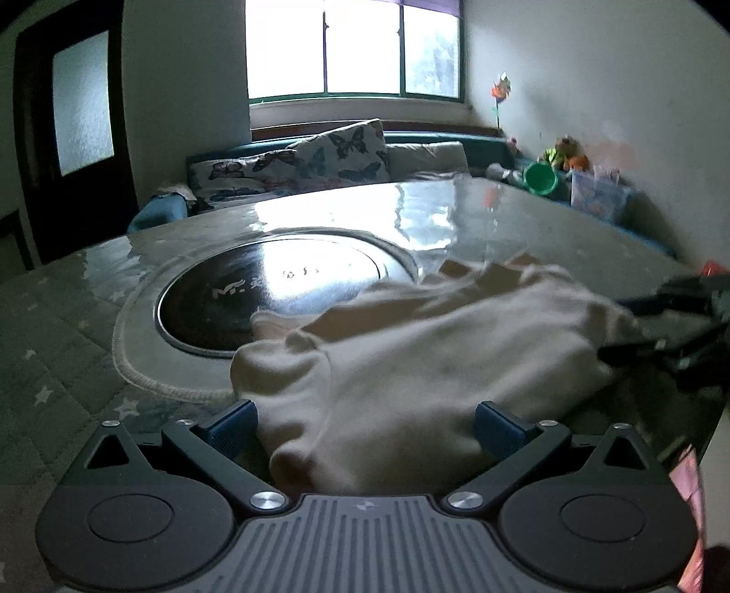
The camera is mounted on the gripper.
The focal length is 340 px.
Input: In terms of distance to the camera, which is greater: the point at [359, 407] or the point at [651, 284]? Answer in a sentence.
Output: That's the point at [651, 284].
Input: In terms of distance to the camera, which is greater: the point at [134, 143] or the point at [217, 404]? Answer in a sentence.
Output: That's the point at [134, 143].
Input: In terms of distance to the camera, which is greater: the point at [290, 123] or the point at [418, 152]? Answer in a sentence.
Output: That's the point at [290, 123].
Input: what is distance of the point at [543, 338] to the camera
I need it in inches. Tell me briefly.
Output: Roughly 7.9 inches from the viewpoint.
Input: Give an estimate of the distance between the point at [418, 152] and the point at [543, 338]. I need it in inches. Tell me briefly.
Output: roughly 82.2 inches
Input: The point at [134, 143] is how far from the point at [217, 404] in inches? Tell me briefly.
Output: About 85.3 inches.
